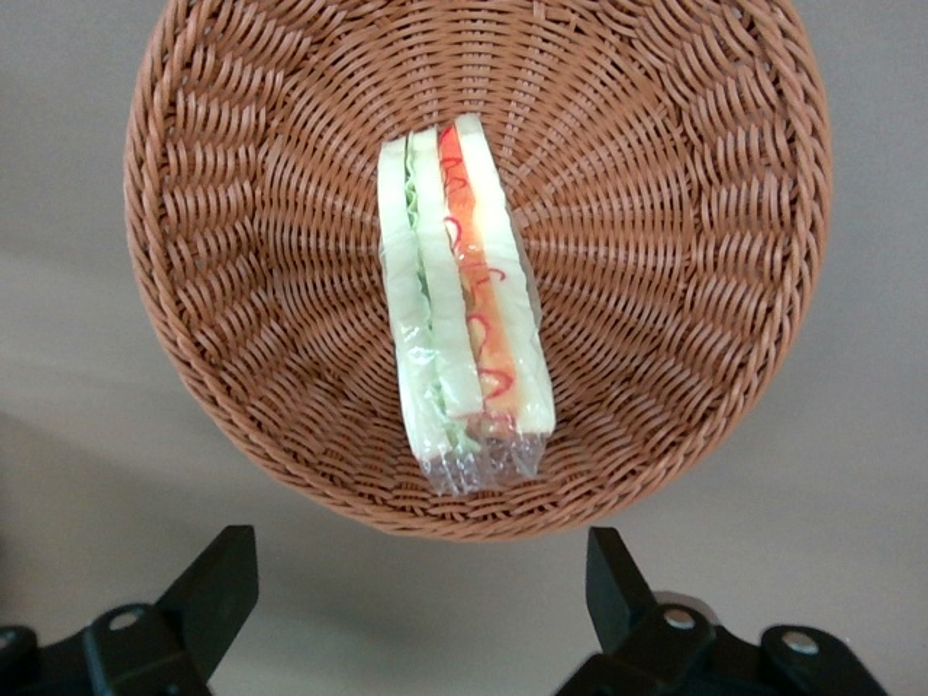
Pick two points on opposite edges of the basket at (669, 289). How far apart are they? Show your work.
Physical size ≈ 29.0 cm
Edges: (135, 270), (818, 270)
Size in pixels = 818 - 135 = 683 px
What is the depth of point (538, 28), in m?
0.24
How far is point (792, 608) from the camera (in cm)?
35.0
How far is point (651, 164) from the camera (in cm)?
26.0
